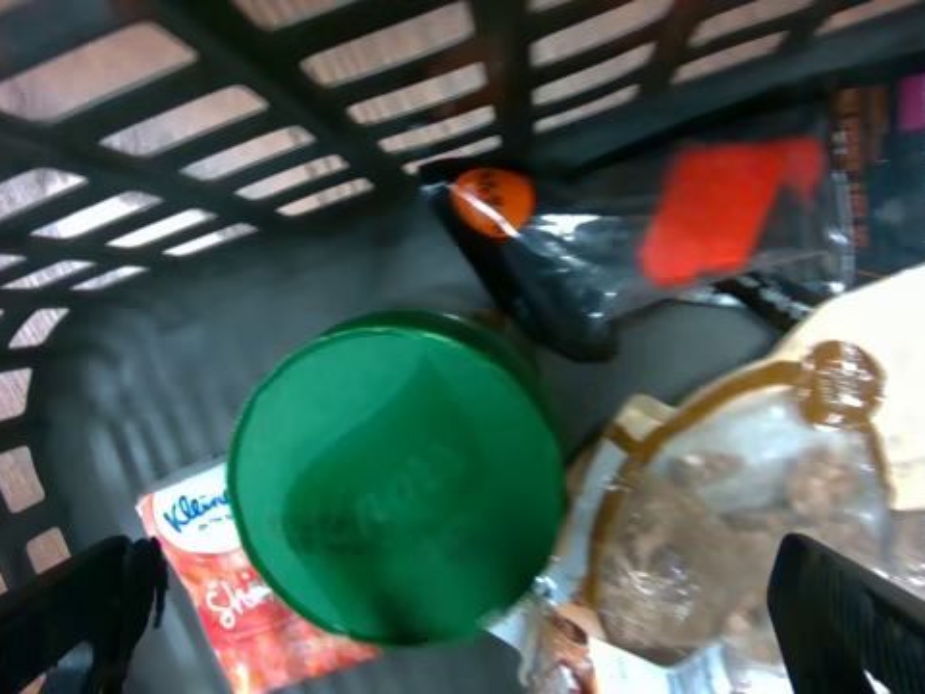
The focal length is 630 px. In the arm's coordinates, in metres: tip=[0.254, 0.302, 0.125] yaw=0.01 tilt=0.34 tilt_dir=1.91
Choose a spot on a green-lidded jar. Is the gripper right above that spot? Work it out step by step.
Green-lidded jar: at (396, 492)
Spot straight below the gripper: (467, 513)
Offset right in the image ~ -0.014 m
Offset up in the image ~ 0.004 m
Image right, in the arm's axes = (cos(yaw), sin(yaw)) = (cos(0.01), sin(0.01)) = (1.000, 0.010)
Image up, in the arm's axes = (-sin(yaw), cos(yaw)) = (-0.010, 1.000)
Move = offset right * image right + offset up * image up = -0.014 * (1.000, 0.010) + 0.004 * (-0.010, 1.000) = (-0.014, 0.004) m
Goal = tip + move = (0.254, 0.302) + (-0.014, 0.004) = (0.240, 0.306) m
Distance to move = sqrt((-0.014)**2 + 0.004**2) = 0.015 m
Lined up (within 0.02 m)? 0.015 < 0.02, so yes
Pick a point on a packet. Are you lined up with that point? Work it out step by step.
Packet: at (710, 205)
Spot straight below the gripper: (467, 513)
Offset right in the image ~ 0.056 m
Offset up in the image ~ 0.061 m
Image right, in the arm's axes = (cos(yaw), sin(yaw)) = (cos(0.01), sin(0.01)) = (1.000, 0.010)
Image up, in the arm's axes = (-sin(yaw), cos(yaw)) = (-0.010, 1.000)
Move = offset right * image right + offset up * image up = 0.056 * (1.000, 0.010) + 0.061 * (-0.010, 1.000) = (0.055, 0.062) m
Goal = tip + move = (0.254, 0.302) + (0.055, 0.062) = (0.309, 0.364) m
Distance to move = sqrt(0.055**2 + 0.062**2) = 0.083 m
Lined up (within 0.02 m)? 0.083 >= 0.02, so no
